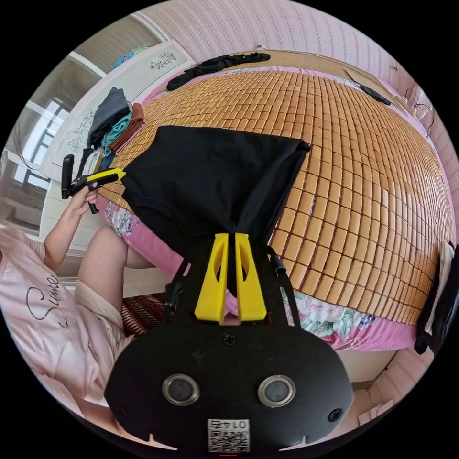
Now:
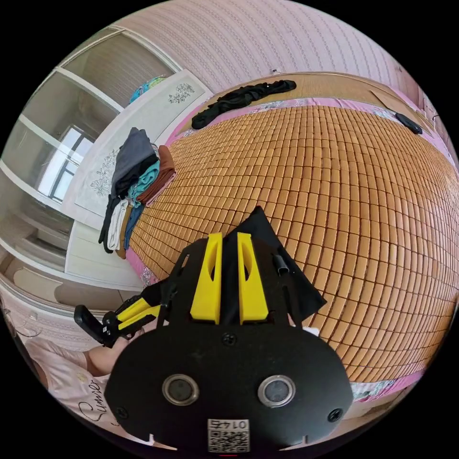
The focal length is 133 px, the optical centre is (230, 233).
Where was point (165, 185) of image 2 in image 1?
[134, 134]
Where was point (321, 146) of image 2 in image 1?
[263, 92]
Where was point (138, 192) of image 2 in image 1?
[110, 141]
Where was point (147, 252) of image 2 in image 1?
[111, 188]
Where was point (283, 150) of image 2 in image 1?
[231, 97]
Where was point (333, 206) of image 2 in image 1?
[257, 124]
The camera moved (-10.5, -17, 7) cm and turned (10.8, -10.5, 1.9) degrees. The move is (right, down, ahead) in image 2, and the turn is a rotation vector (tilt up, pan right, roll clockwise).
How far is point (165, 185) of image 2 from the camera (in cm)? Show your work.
In image 1: (134, 134)
Lens distortion: too large to triangulate
Estimated depth ~ 60.4 cm
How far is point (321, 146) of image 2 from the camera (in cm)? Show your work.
In image 1: (263, 92)
Lens distortion: too large to triangulate
Estimated depth ~ 28.2 cm
